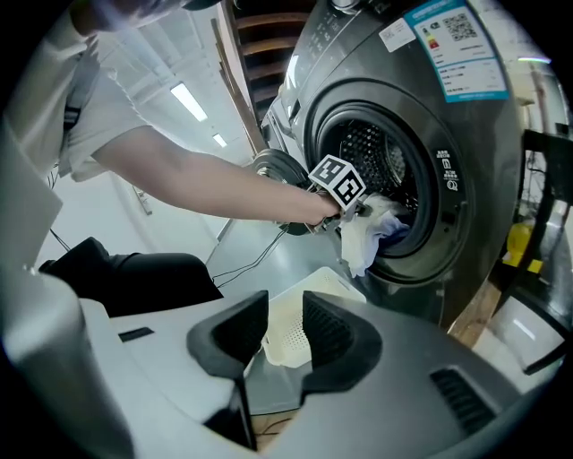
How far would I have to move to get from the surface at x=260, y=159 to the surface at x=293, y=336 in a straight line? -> Estimated: 30.9 inches.
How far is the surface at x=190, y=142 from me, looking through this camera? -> It's 88.0 inches away.
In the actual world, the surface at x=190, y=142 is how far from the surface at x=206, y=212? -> ~131.4 inches
